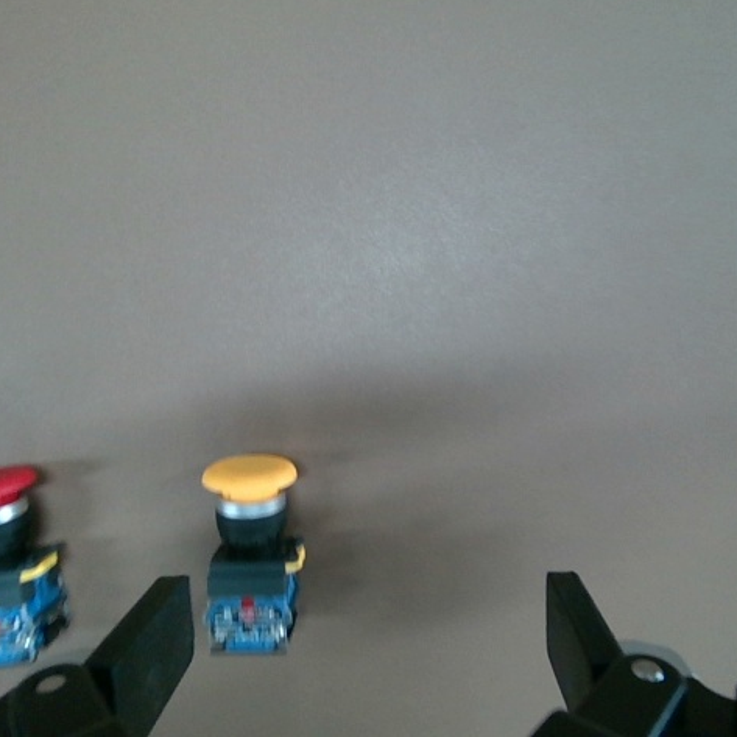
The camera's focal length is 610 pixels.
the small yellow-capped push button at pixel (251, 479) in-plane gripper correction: Left: 2.1in / up: 0.1in
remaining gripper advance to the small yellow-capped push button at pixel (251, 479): 3.3in
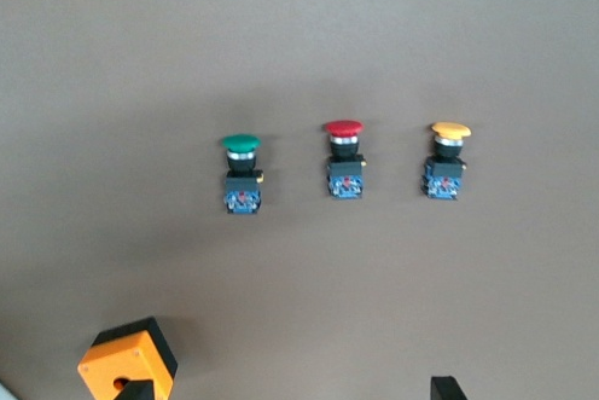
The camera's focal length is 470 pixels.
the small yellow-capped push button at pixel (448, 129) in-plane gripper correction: Right: 5.6in / up: 4.4in
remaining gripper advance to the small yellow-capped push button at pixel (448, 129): 13.1in
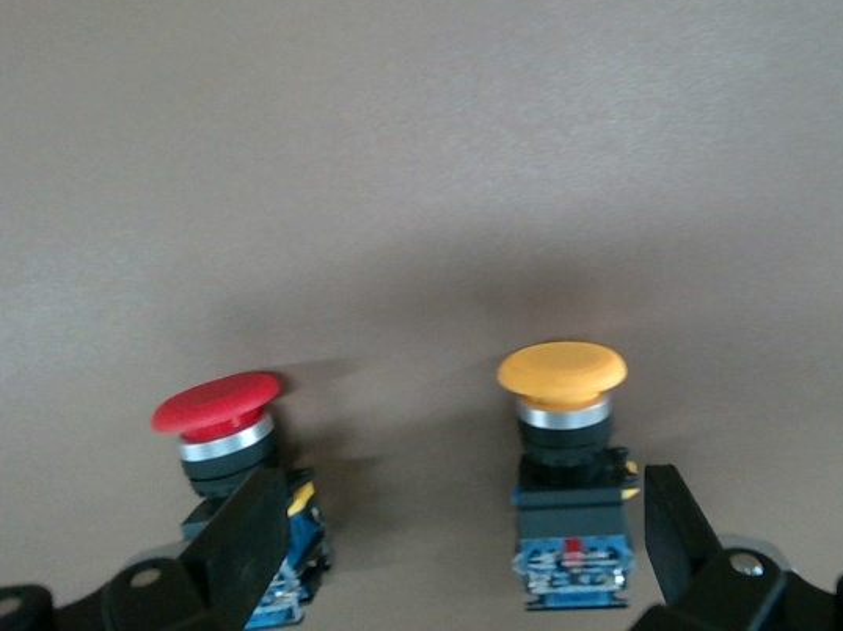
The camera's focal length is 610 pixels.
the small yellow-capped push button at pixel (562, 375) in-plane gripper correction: Right: 1.1in / up: 0.9in
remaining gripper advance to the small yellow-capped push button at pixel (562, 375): 0.7in
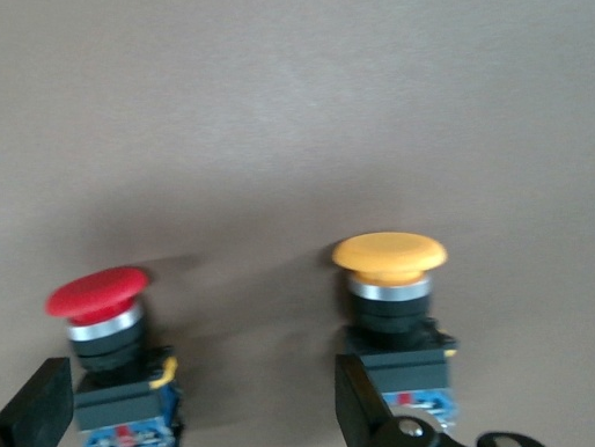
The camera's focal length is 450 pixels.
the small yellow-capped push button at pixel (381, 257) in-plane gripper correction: Right: 2.5in / up: 1.6in
